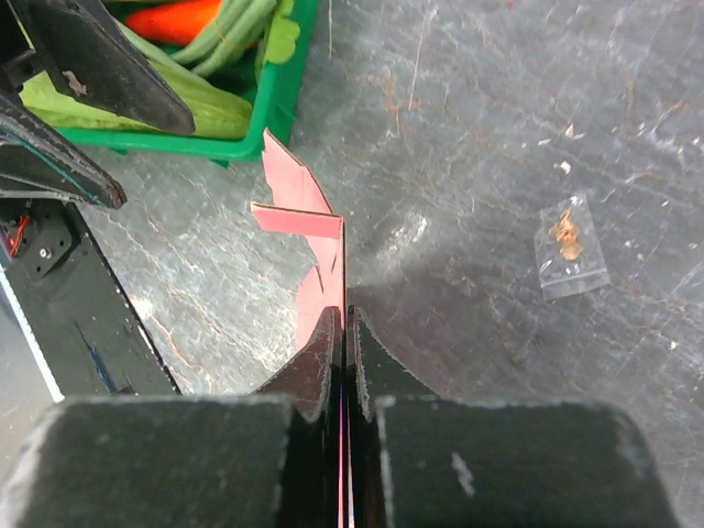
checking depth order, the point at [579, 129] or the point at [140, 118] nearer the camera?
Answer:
The point at [140, 118].
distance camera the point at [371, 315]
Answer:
Its depth is about 32.6 cm.
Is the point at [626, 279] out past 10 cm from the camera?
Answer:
Yes.
